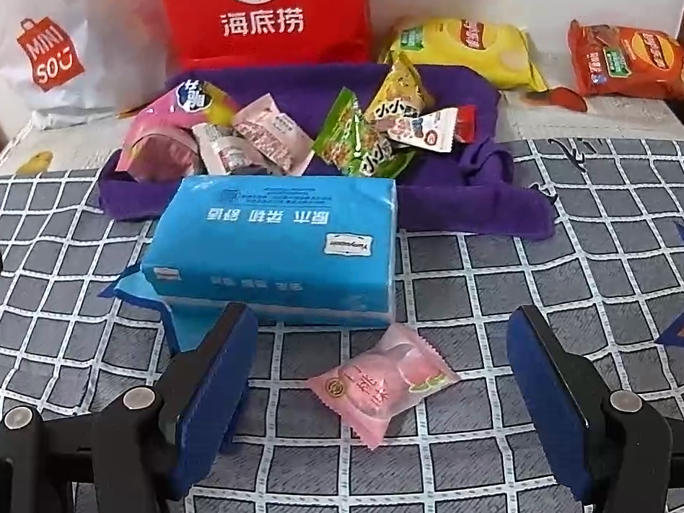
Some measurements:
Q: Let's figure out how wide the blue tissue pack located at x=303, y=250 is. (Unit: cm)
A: 9.1 centimetres
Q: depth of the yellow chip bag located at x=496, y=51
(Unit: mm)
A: 486 millimetres
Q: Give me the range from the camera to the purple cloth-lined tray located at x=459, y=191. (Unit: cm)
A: 31.0 centimetres
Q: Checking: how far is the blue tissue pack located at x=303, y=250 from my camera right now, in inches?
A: 9.8 inches
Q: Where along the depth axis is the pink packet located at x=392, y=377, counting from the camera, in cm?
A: 23.0 centimetres
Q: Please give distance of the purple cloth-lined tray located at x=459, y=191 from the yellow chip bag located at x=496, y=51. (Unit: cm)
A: 25.3 centimetres
